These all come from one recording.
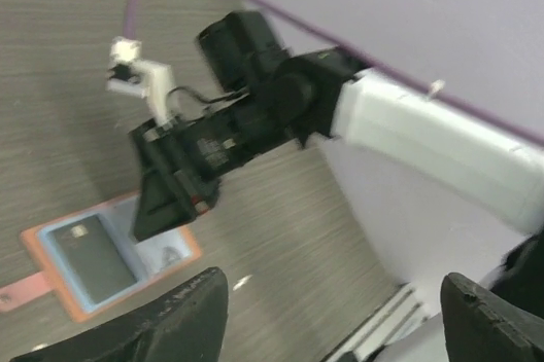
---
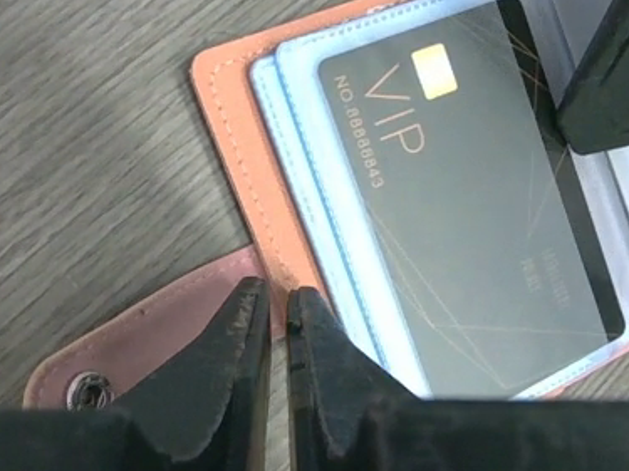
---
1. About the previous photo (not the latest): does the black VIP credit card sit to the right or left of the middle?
Left
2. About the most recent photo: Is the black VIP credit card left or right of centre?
Right
